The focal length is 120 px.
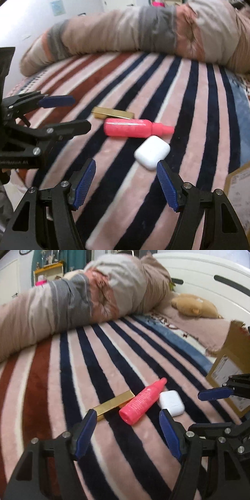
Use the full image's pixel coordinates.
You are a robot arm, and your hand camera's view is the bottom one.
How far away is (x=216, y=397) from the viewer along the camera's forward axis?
0.140 m

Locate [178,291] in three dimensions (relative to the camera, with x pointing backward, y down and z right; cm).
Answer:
(-76.2, -74.5, 45.7)

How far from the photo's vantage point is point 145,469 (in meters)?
0.127

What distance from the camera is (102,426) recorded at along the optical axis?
0.177 metres

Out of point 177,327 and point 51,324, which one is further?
point 177,327

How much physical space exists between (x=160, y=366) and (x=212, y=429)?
0.213 metres

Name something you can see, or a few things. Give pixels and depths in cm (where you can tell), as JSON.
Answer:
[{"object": "white earbud case", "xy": [171, 403], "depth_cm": 19.6}, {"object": "long rolled duvet", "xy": [71, 300], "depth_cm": 33.3}, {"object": "tan plush toy", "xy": [194, 306], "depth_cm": 38.9}, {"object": "pink bottle", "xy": [142, 402], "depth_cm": 18.4}, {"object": "cardboard box", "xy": [233, 369]}, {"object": "gold bar-shaped case", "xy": [113, 403], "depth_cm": 19.3}]

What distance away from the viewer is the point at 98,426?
0.176 meters

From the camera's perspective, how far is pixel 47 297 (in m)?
0.276

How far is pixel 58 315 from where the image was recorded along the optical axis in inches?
13.16

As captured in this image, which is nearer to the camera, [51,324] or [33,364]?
[33,364]

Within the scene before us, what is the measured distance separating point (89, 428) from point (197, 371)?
0.301 meters

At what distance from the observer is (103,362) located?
0.957 ft

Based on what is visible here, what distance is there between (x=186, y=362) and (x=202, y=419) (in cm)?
17.6

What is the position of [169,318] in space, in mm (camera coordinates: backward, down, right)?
(-531, -296, 224)

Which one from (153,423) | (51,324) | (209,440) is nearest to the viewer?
(209,440)

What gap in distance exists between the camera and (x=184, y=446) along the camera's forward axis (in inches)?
2.43

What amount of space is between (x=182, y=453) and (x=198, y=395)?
0.428 ft
